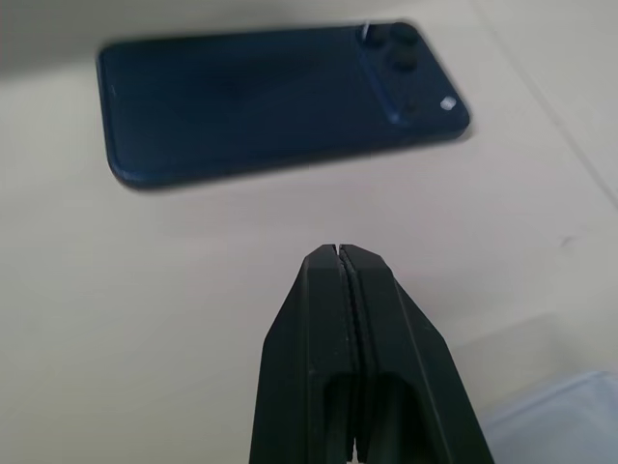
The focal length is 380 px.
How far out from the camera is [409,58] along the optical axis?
0.205 meters

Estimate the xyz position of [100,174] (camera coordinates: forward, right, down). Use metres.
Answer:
(0.159, -0.085, -0.024)

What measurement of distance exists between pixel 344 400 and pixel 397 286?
24 mm

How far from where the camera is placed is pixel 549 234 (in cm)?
18.6

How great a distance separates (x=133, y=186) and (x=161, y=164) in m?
0.014

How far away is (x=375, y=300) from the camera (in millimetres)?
69

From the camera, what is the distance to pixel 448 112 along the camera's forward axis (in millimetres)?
195

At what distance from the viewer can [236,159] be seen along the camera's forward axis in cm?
16.1

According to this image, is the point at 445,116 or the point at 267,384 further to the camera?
the point at 445,116

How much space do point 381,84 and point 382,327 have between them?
163 millimetres

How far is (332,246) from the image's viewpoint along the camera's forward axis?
0.305 feet

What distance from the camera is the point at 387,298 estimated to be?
0.229 feet

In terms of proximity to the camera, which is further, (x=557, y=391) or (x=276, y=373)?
(x=557, y=391)

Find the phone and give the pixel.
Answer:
[271,101]

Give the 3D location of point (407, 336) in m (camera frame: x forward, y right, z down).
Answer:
(0.064, 0.017, 0.018)

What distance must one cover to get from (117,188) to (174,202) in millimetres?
24

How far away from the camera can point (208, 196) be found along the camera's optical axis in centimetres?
16.0

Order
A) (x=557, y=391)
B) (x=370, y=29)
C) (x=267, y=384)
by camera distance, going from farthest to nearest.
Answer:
1. (x=370, y=29)
2. (x=557, y=391)
3. (x=267, y=384)
